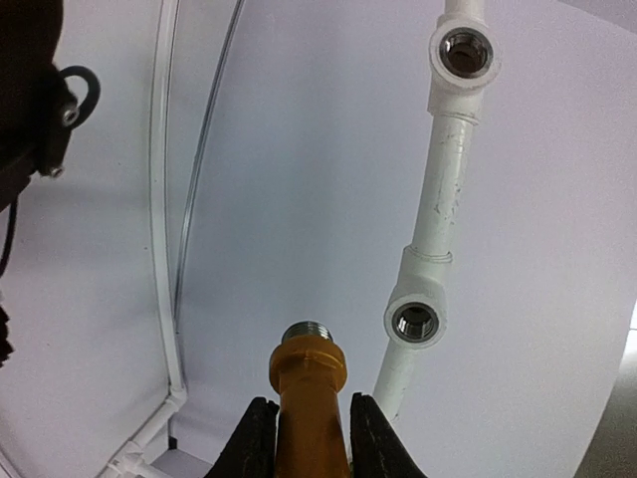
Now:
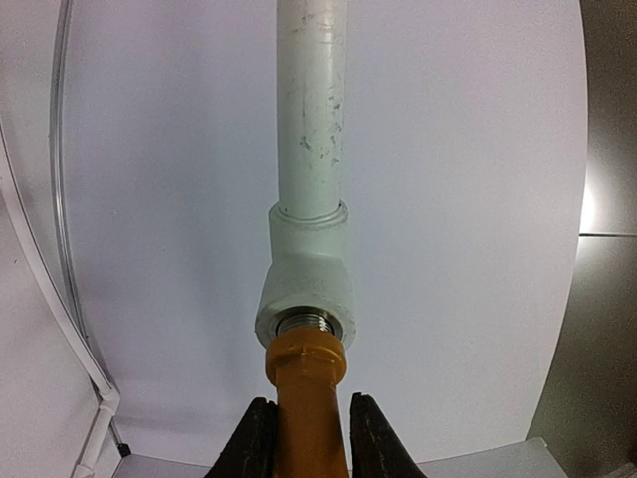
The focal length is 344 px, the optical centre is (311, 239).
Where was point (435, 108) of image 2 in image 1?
[519, 201]
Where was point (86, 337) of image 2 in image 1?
[175, 335]
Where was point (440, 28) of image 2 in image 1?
[531, 132]
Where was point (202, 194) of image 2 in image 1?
[317, 239]
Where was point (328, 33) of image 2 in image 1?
[460, 147]
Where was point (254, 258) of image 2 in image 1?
[348, 301]
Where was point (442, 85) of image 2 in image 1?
[527, 182]
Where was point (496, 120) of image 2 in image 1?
[568, 217]
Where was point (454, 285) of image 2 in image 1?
[511, 357]
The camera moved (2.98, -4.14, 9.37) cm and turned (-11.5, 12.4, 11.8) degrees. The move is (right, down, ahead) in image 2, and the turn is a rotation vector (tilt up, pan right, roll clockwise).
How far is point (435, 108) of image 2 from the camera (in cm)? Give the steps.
Match in image 1: (519, 201)
Lens distortion: too large to triangulate
Depth ≈ 46.2 cm
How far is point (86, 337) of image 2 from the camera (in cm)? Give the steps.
Match in image 1: (175, 335)
Lens distortion: too large to triangulate
Depth ≈ 52.4 cm
